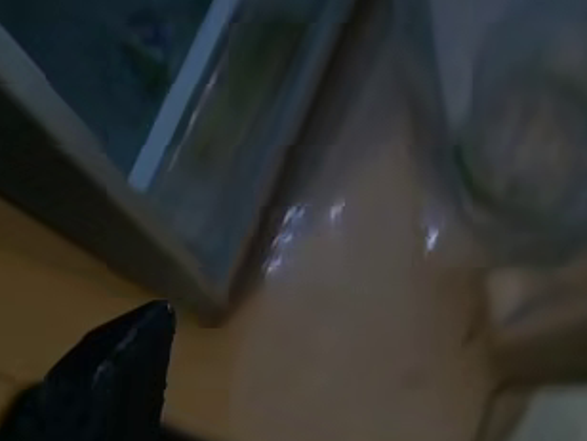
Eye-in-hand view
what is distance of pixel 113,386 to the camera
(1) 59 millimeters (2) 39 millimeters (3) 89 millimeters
3
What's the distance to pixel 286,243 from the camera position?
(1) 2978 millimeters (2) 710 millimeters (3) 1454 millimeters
2
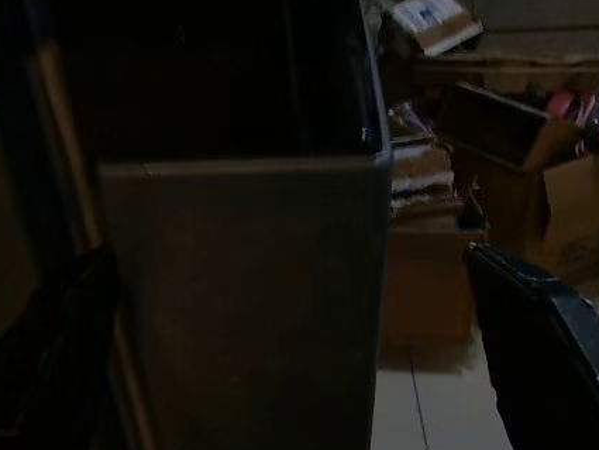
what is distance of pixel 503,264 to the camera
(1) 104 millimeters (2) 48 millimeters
1
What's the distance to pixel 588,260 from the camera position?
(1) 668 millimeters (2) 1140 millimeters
2
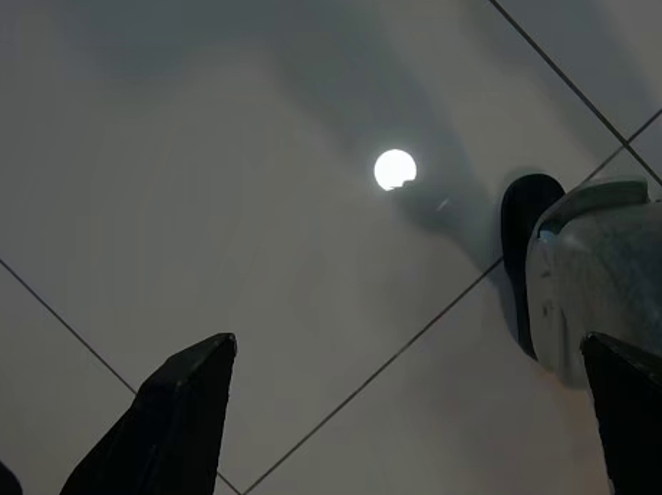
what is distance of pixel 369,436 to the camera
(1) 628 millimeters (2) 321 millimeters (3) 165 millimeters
1
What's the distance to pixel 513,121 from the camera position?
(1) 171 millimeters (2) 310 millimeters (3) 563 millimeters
3
